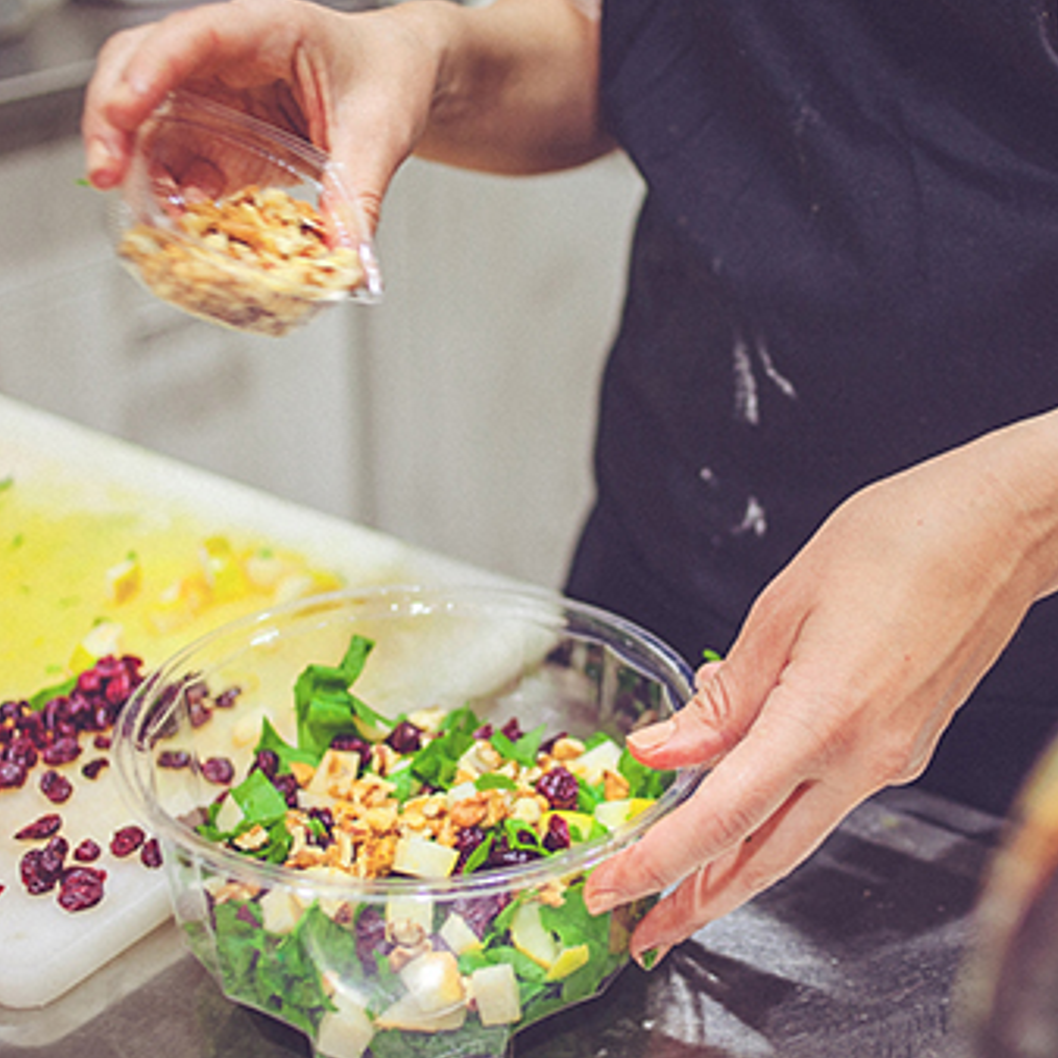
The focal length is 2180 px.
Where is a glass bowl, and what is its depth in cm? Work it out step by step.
Pixel: (427, 924)
Edge pixels: (220, 981), (627, 624)
Size in pixels = sqrt((627 - 220)^2 + (981 - 624)^2) = 541 px
Real size ≈ 15.1 cm
Depth = focal length * real size / size in pixels = 2180 * 15.1 / 541 = 60.8 cm
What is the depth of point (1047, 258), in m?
0.774
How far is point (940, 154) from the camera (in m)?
0.787
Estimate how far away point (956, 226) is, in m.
0.787
